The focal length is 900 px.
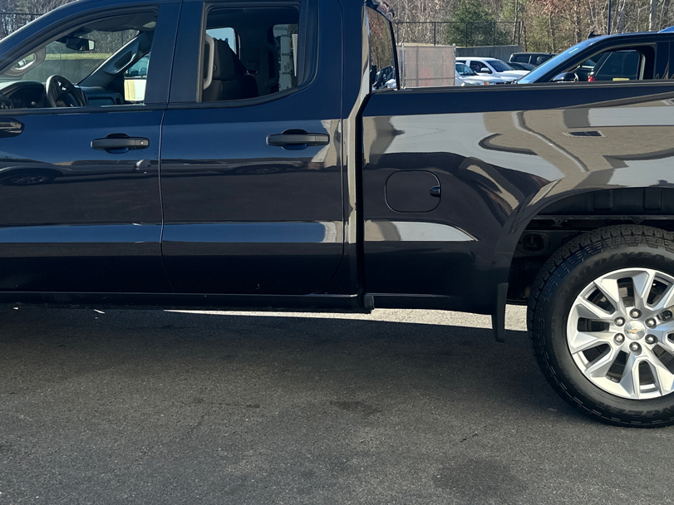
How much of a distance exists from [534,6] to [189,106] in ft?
171

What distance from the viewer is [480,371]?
4805 millimetres

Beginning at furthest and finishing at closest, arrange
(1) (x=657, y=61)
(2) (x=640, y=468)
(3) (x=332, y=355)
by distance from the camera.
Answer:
(1) (x=657, y=61) > (3) (x=332, y=355) > (2) (x=640, y=468)

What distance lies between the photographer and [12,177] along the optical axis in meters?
4.15

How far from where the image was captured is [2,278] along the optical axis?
14.1 feet

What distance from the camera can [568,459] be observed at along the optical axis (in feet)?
12.3

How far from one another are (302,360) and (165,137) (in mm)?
1526

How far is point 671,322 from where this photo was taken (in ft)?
13.0

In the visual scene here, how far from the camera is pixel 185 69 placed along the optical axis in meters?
4.14

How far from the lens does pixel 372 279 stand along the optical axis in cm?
412

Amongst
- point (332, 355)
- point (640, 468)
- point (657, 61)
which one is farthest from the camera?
point (657, 61)

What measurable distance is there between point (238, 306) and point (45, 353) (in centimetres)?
137

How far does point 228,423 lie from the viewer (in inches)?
159

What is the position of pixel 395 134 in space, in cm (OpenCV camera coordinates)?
(25, -52, 393)

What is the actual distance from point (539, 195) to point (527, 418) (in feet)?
3.35

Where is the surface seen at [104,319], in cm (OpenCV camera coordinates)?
(-146, 41, 560)

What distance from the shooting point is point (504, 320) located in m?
4.13

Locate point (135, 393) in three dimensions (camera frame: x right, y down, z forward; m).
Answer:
(-0.98, 0.68, 4.39)

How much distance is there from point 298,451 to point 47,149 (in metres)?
1.79

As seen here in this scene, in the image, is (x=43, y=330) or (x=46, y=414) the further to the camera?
(x=43, y=330)

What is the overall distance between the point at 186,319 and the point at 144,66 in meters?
1.96

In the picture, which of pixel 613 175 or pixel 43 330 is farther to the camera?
pixel 43 330
